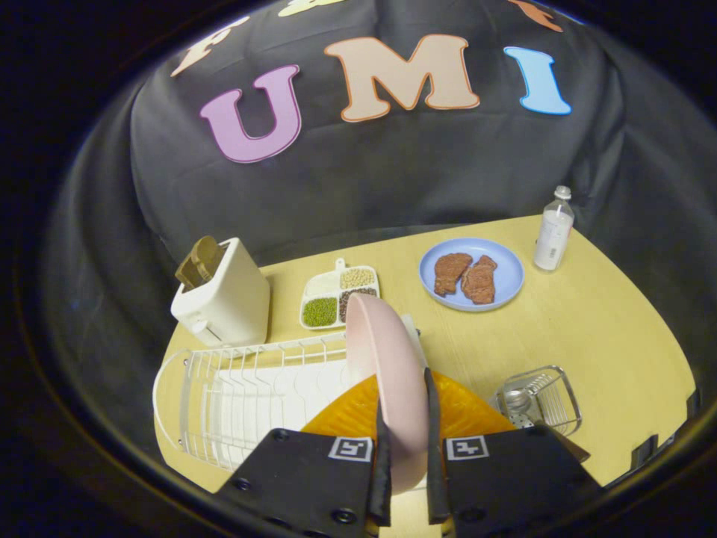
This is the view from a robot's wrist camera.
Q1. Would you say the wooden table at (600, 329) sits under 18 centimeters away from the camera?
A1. no

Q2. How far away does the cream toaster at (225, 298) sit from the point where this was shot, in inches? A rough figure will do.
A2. 13

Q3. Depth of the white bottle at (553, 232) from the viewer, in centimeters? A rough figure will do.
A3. 32

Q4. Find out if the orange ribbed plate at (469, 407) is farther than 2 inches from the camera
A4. yes

